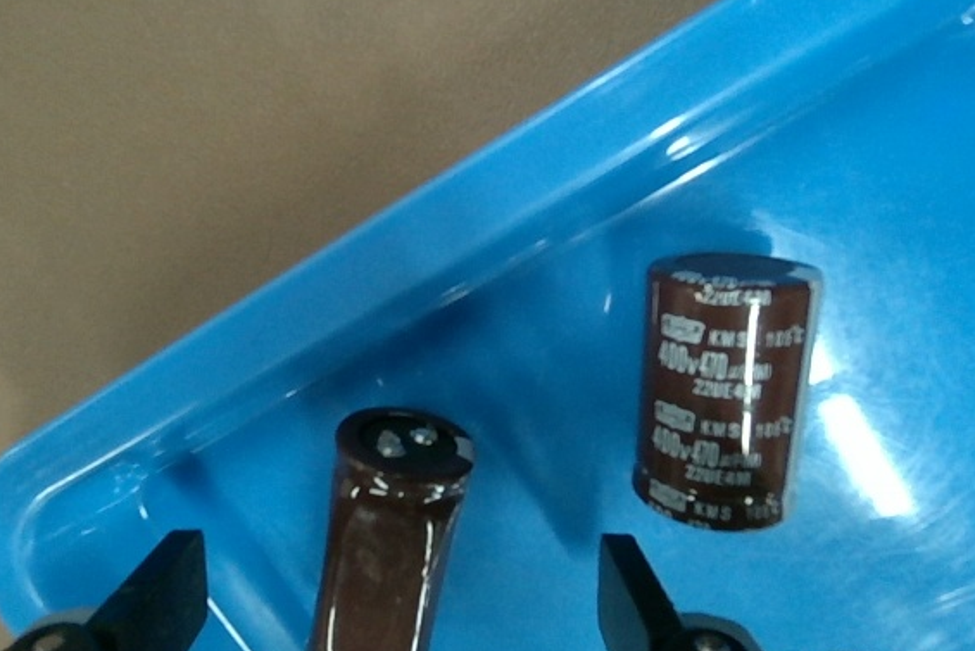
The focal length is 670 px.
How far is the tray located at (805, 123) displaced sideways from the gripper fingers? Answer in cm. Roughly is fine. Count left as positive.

-8

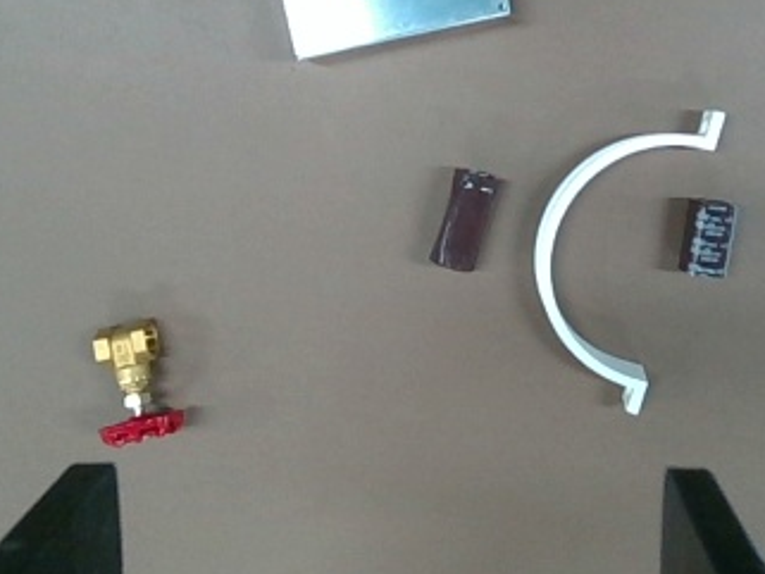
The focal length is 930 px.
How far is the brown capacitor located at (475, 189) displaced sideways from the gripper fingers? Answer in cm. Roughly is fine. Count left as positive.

-3

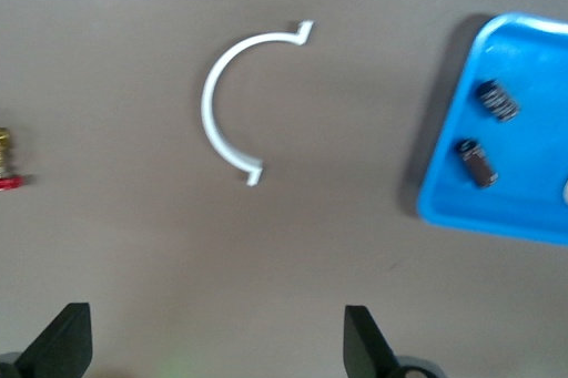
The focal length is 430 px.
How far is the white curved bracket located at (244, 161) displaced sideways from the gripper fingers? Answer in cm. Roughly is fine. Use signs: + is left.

-1

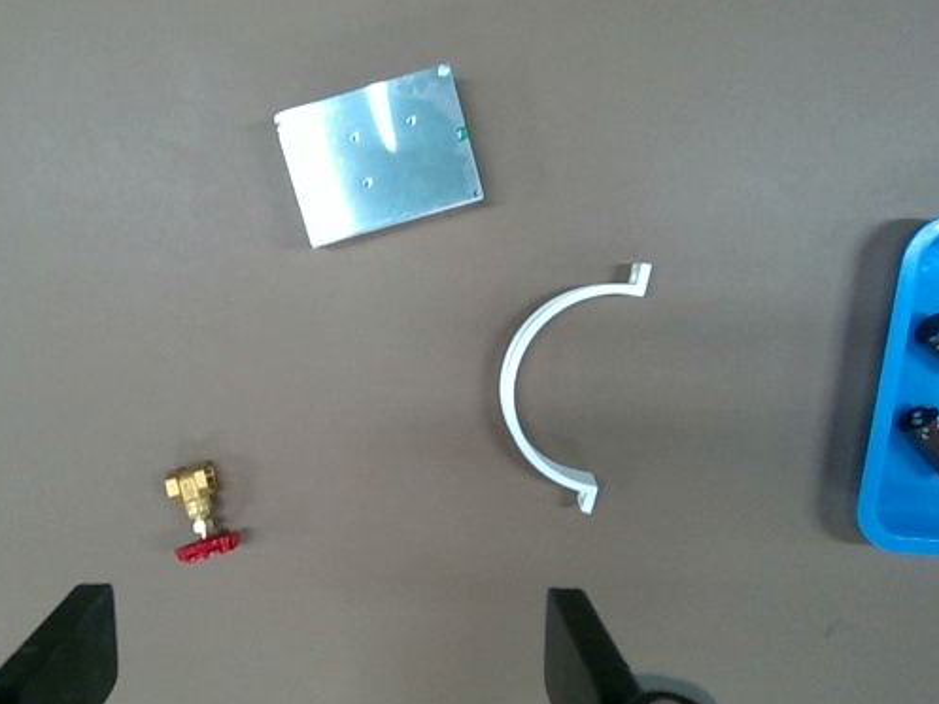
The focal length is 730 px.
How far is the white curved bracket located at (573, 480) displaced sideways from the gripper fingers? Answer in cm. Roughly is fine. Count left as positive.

-16

